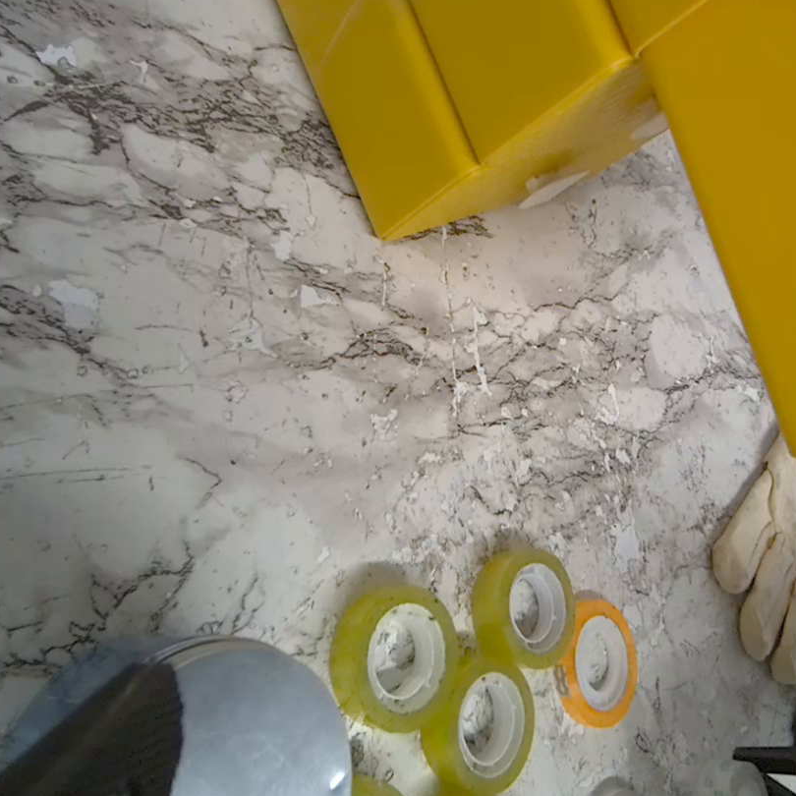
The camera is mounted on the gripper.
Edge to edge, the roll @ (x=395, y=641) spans 0.048 m.
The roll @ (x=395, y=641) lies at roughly 0.260 m from the camera.
